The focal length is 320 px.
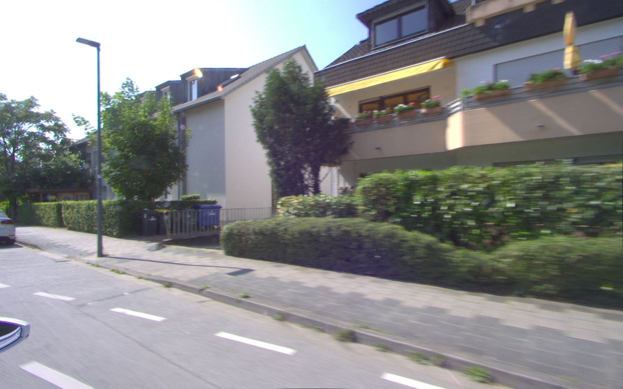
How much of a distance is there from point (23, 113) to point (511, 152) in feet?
113

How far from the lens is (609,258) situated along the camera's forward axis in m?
3.97

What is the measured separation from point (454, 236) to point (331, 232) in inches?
96.6

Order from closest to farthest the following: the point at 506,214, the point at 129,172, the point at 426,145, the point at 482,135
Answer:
the point at 506,214 → the point at 482,135 → the point at 426,145 → the point at 129,172

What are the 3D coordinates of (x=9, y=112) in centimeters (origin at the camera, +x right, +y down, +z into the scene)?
(-2507, -697, 2639)

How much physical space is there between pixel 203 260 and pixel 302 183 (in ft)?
14.7

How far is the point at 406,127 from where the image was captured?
9.83m

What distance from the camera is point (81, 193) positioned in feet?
81.5

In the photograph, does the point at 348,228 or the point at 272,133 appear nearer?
the point at 348,228

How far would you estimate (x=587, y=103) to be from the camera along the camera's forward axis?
6.86m

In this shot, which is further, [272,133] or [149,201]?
[149,201]

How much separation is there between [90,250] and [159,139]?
5559mm

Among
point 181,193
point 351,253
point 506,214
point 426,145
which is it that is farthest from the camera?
point 181,193

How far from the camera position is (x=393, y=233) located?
5.64 meters

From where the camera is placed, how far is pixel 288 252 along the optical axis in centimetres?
727

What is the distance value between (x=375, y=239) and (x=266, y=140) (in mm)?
6421

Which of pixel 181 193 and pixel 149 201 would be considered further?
pixel 181 193

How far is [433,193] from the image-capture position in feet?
20.1

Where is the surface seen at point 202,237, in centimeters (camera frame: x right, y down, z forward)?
(-416, 135, 1215)

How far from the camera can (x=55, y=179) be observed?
2565 centimetres

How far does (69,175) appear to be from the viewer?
87.5ft

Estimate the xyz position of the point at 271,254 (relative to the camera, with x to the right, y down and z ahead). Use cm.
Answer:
(-97, 124, 760)

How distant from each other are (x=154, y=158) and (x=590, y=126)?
14.6 metres
